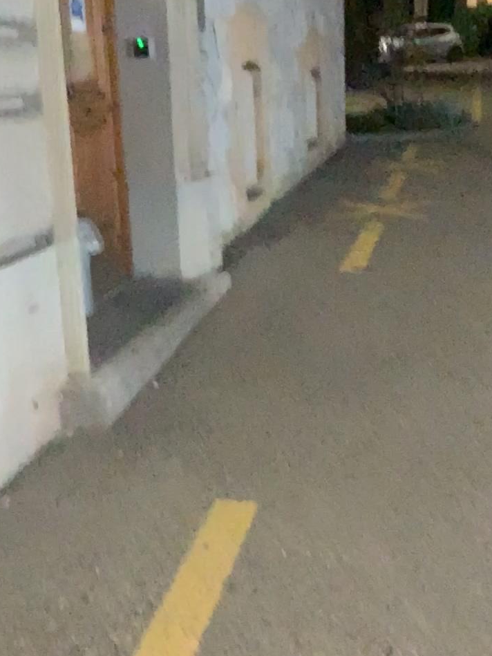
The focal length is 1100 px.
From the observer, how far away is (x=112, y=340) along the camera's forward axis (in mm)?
4950

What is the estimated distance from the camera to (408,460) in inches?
152

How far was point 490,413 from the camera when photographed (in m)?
4.26

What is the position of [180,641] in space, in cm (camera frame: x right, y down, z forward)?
(-16, 79, 277)

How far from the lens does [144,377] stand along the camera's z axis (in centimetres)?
468

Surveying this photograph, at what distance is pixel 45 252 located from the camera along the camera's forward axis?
13.8 feet

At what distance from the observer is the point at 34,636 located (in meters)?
2.78

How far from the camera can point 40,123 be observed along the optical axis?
13.4ft

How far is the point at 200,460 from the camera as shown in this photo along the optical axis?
3.89 m

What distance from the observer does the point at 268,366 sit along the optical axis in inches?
190

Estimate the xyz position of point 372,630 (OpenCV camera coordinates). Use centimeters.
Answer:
(32, 77, 279)
